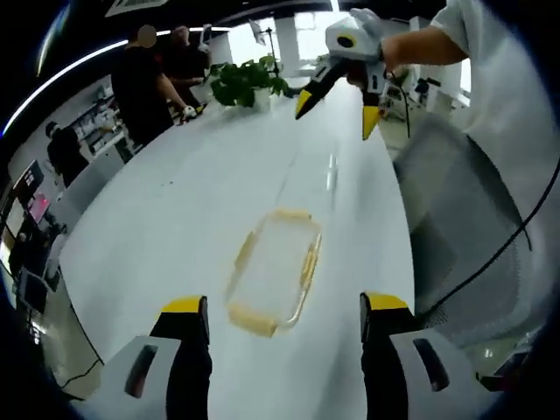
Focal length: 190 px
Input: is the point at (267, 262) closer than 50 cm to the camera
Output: yes
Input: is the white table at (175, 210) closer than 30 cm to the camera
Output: no
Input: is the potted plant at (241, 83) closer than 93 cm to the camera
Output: yes
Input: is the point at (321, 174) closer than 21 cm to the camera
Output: no
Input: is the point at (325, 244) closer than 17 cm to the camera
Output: no
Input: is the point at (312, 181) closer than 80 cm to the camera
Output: yes
